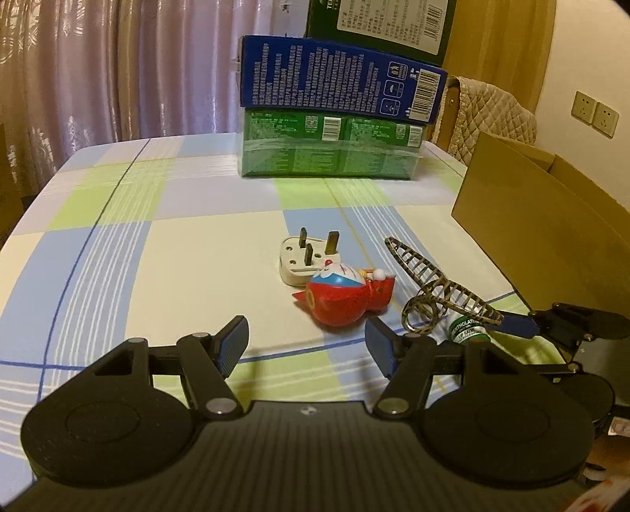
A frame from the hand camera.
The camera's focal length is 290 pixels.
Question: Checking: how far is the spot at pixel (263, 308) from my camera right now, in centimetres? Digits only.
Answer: 22.1

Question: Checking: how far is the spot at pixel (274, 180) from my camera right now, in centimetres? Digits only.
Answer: 37.8

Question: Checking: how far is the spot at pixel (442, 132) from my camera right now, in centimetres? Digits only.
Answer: 61.3

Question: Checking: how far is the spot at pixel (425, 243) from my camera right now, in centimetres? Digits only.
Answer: 31.5

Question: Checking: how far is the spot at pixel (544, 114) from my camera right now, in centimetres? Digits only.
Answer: 66.1

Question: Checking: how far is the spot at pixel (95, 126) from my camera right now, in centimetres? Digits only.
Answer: 99.7

